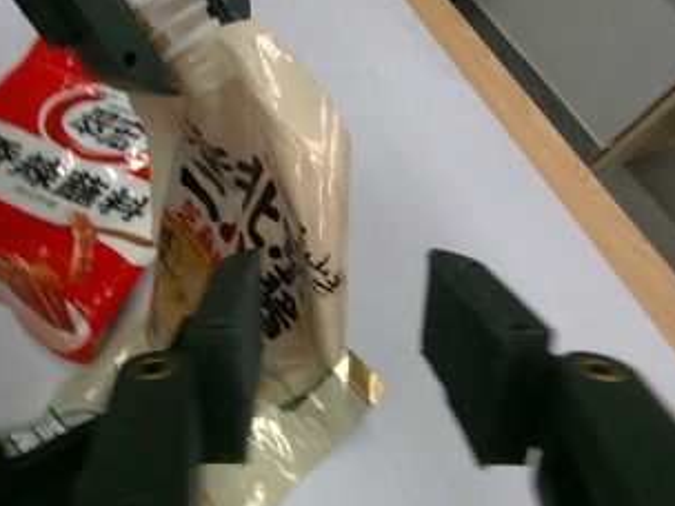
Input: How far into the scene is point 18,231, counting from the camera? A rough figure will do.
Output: approx. 242 millimetres
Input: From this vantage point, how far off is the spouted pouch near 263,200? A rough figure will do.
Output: approx. 108 millimetres
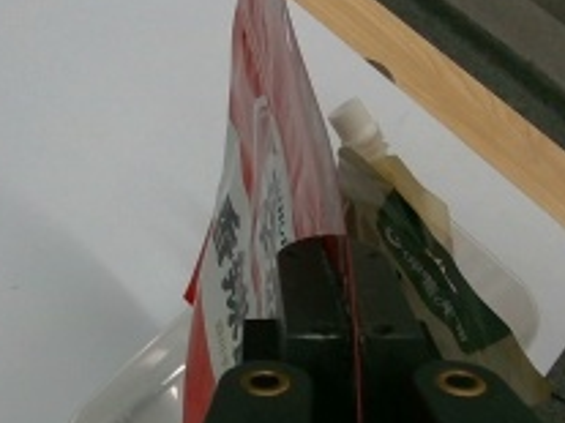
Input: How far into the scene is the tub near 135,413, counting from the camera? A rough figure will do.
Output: approx. 336 millimetres
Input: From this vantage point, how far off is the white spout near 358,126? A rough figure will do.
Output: approx. 268 millimetres
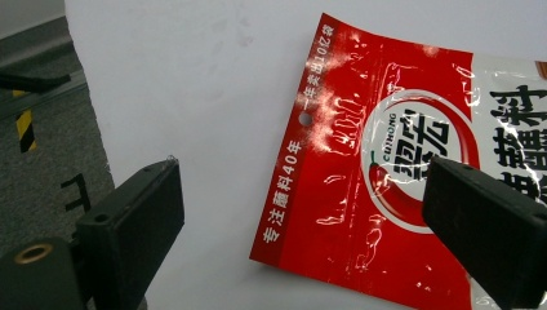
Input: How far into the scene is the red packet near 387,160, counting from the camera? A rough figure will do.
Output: approx. 153 millimetres
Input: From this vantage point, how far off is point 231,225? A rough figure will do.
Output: approx. 151 millimetres
